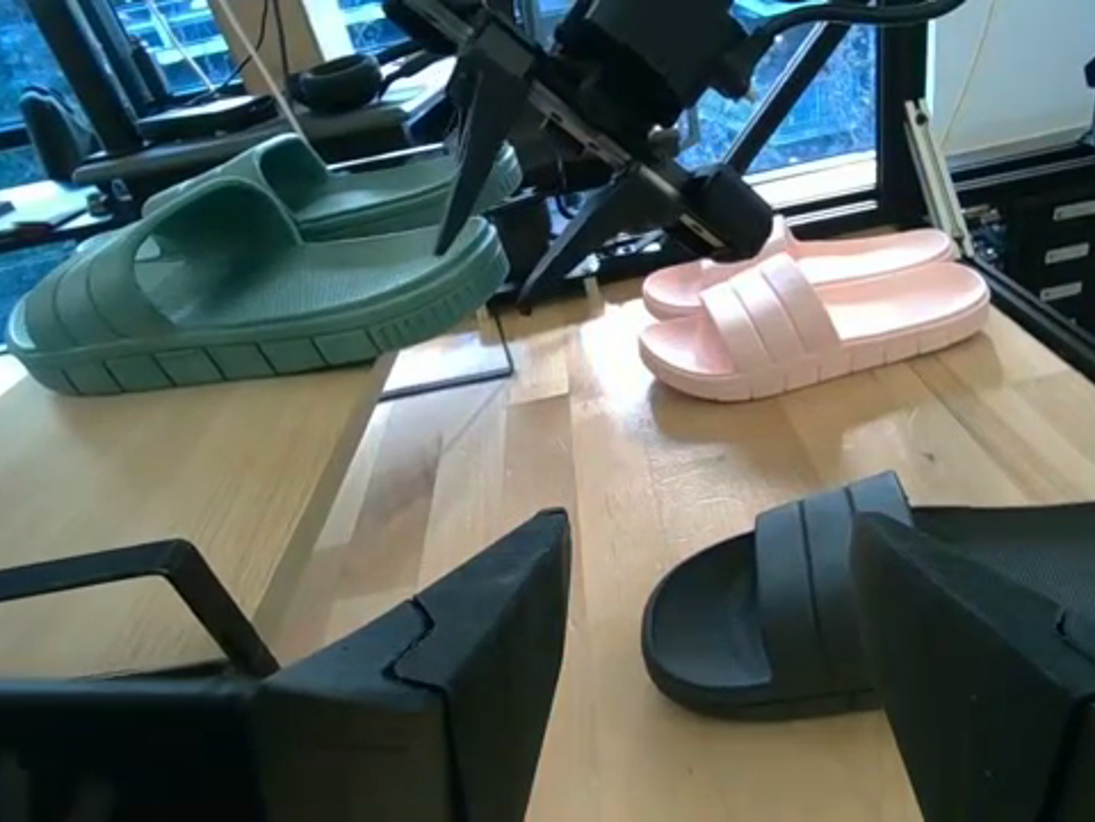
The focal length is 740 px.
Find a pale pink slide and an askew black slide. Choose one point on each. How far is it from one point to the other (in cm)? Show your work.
Pale pink slide: at (781, 334), depth ≈ 49.6 cm
Askew black slide: at (749, 624), depth ≈ 31.8 cm
Difference in the image plane ≈ 15.2 cm
Depth difference = 49.6 − 31.8 = 17.8 cm
Straight-line distance = √(difference in the image plane² + depth difference²) = √(15.2² + 17.8²) = 23.4 cm
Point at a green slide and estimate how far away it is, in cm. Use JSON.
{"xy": [122, 300], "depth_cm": 30.3}
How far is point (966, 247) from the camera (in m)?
0.651
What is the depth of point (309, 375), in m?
0.312
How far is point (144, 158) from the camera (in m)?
1.038
